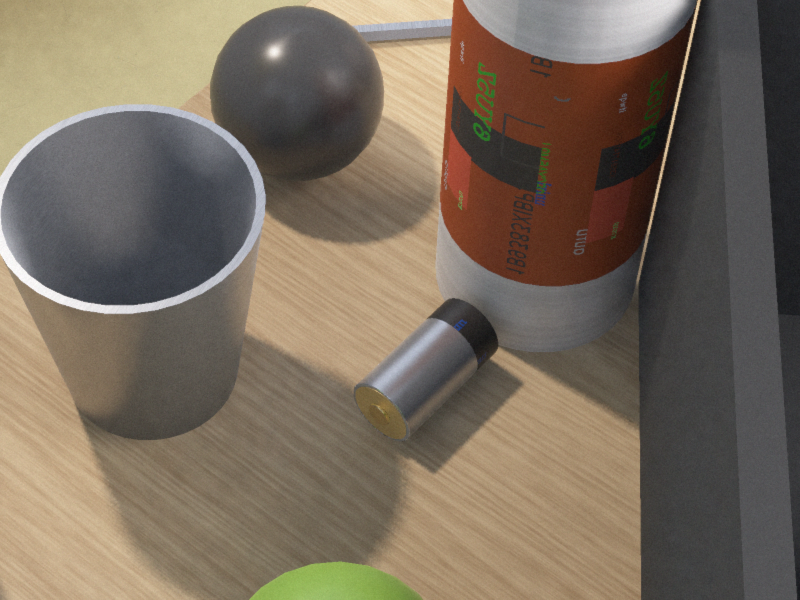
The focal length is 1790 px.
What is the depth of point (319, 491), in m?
0.618
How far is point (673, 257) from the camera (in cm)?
57.9
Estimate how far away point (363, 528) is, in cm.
61.0
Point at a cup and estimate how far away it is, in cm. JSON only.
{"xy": [131, 244], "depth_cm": 63.9}
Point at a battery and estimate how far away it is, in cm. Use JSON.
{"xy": [426, 369], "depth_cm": 61.9}
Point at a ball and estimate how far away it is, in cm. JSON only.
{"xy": [298, 92], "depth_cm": 65.1}
